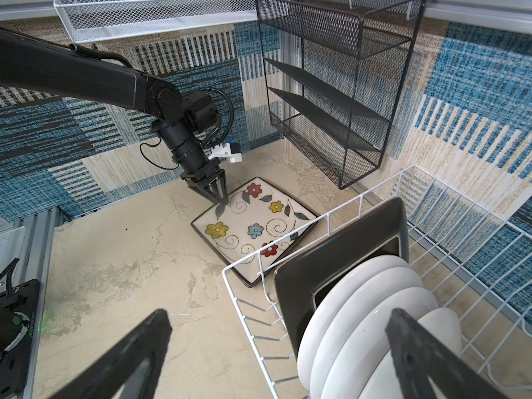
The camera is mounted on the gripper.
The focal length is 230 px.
Pick the round plate @ column 365, row 348 as your reference: is the square plate @ column 237, row 227 to the left or to the right in the frame?
=> left
In the image, is the square plate @ column 237, row 227 up or down from the round plate @ column 365, row 348?
=> up
Is the round plate @ column 365, row 348 farther from the camera or closer to it than the square plate @ column 237, row 227?
=> closer
